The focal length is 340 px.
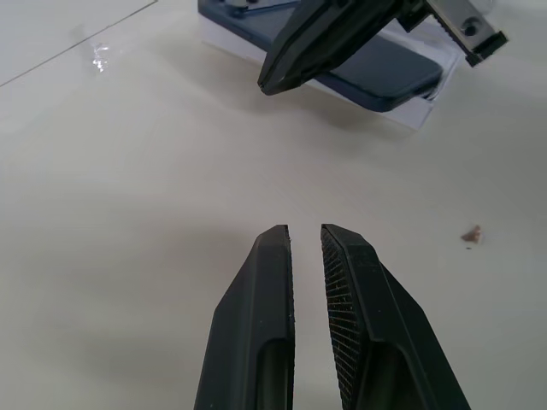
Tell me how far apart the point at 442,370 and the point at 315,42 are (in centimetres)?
14.2

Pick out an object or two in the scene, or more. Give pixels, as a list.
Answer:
- slim navy phone (385, 72)

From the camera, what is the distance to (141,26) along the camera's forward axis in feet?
0.871

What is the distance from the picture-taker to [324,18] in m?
0.149

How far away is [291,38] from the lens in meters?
0.160

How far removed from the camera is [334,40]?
15.2 centimetres

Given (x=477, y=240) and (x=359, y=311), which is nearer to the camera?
(x=359, y=311)

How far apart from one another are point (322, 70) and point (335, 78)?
23 mm

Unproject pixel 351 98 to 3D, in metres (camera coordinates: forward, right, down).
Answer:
(0.186, 0.043, -0.060)

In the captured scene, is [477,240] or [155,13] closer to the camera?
[477,240]

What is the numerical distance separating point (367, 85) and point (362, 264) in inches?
5.39

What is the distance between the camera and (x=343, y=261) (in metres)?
0.073

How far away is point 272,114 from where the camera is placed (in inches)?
8.09

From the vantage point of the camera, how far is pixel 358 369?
0.061 meters

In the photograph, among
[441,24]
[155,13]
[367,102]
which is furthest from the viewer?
[155,13]

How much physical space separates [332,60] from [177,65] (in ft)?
0.411

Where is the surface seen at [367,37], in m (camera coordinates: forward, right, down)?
(0.152, 0.043, -0.077)

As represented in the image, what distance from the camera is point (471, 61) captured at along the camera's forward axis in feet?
0.445
